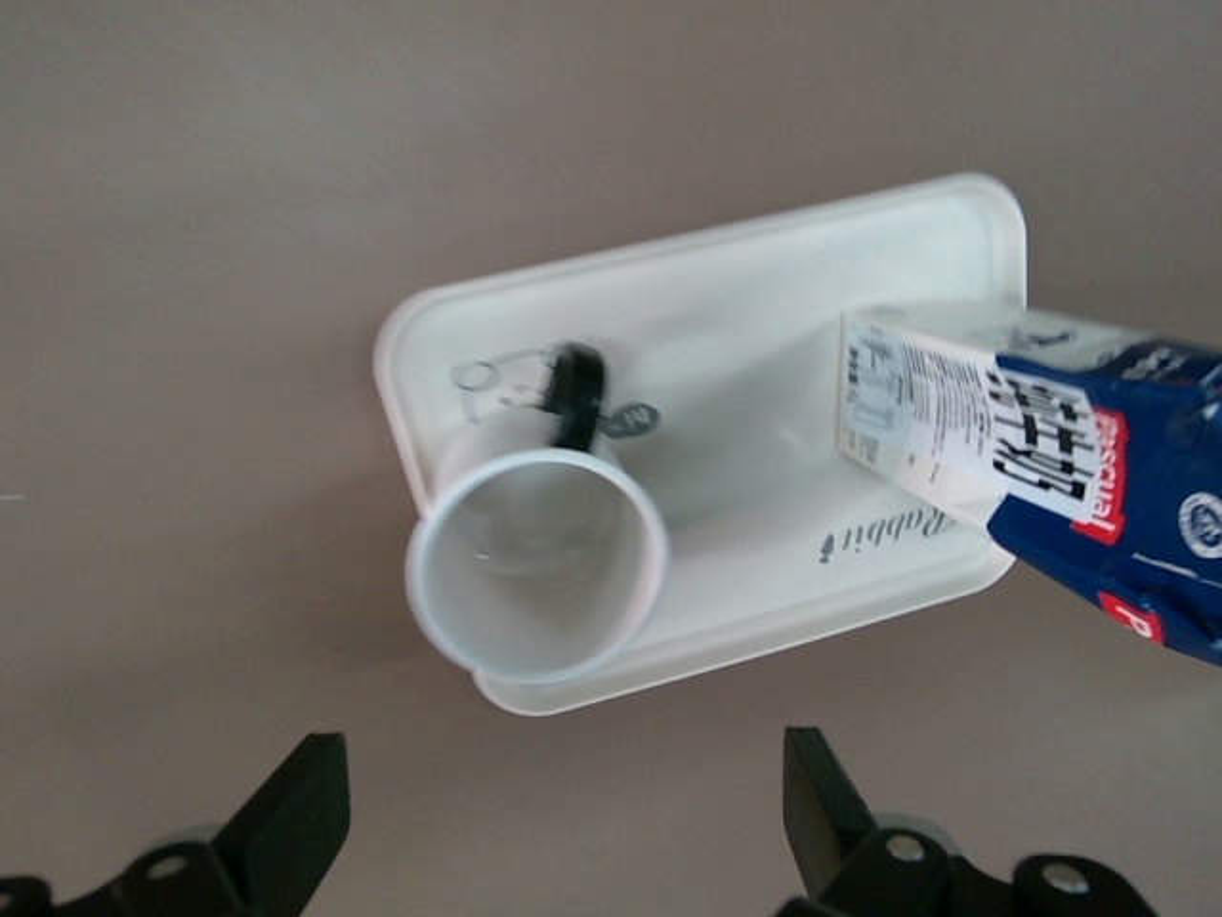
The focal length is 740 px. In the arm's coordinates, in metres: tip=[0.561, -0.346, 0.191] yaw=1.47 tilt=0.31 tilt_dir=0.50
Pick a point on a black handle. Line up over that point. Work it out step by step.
Black handle: at (579, 373)
Spot straight below the gripper: (519, 463)
Error right in the image ≈ 0.024 m
Error up in the image ≈ 0.052 m
Image right, in the arm's axes = (cos(yaw), sin(yaw)) = (cos(1.47), sin(1.47)) = (0.101, 0.995)
Image up, in the arm's axes = (-sin(yaw), cos(yaw)) = (-0.995, 0.101)
Move = error right × image right + error up × image up = 0.024 × (0.101, 0.995) + 0.052 × (-0.995, 0.101) = (-0.049, 0.029) m
Target = tip + move = (0.561, -0.346) + (-0.049, 0.029) = (0.512, -0.317) m
Length of the move = √((-0.049)² + 0.029²) = 0.057 m
Lined up before moving (within 0.02 m)? 0.057 ≥ 0.02, so no
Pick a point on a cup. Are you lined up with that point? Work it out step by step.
Cup: at (541, 545)
Spot straight below the gripper: (519, 463)
Error right in the image ≈ 0.007 m
Error up in the image ≈ -0.041 m
Image right, in the arm's axes = (cos(yaw), sin(yaw)) = (cos(1.47), sin(1.47)) = (0.101, 0.995)
Image up, in the arm's axes = (-sin(yaw), cos(yaw)) = (-0.995, 0.101)
Move = error right × image right + error up × image up = 0.007 × (0.101, 0.995) + (-0.041) × (-0.995, 0.101) = (0.042, 0.003) m
Target = tip + move = (0.561, -0.346) + (0.042, 0.003) = (0.603, -0.343) m
Length of the move = √(0.042² + 0.003²) = 0.042 m
Lined up (within 0.02 m)? 0.042 ≥ 0.02, so no
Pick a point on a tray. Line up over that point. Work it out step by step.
Tray: at (715, 323)
Spot straight below the gripper: (519, 463)
Error right in the image ≈ 0.094 m
Error up in the image ≈ 0.060 m
Image right, in the arm's axes = (cos(yaw), sin(yaw)) = (cos(1.47), sin(1.47)) = (0.101, 0.995)
Image up, in the arm's axes = (-sin(yaw), cos(yaw)) = (-0.995, 0.101)
Move = error right × image right + error up × image up = 0.094 × (0.101, 0.995) + 0.060 × (-0.995, 0.101) = (-0.050, 0.100) m
Target = tip + move = (0.561, -0.346) + (-0.050, 0.100) = (0.511, -0.246) m
Length of the move = √((-0.050)² + 0.100²) = 0.112 m
Lined up before moving (within 0.02 m)? 0.112 ≥ 0.02, so no
